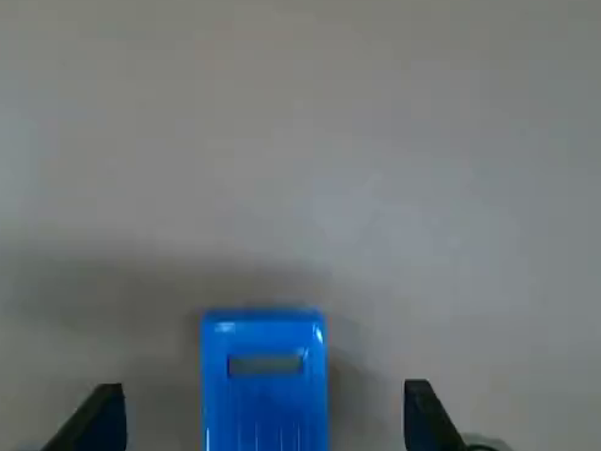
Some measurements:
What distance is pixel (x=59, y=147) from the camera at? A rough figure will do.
About 23cm.
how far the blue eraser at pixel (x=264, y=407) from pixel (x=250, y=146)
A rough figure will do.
About 12cm.
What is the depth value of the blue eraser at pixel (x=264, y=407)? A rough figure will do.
About 19cm.
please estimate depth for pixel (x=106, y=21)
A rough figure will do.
About 23cm.
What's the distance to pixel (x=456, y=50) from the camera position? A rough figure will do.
About 24cm.
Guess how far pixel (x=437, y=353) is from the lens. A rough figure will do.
About 22cm.
